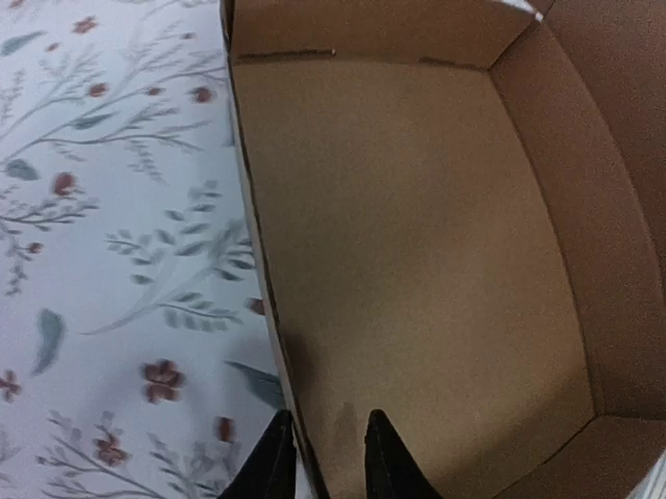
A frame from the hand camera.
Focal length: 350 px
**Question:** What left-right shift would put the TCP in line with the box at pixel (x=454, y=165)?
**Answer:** right: 2.4 inches

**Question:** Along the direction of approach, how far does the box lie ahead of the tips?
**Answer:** about 4.1 inches

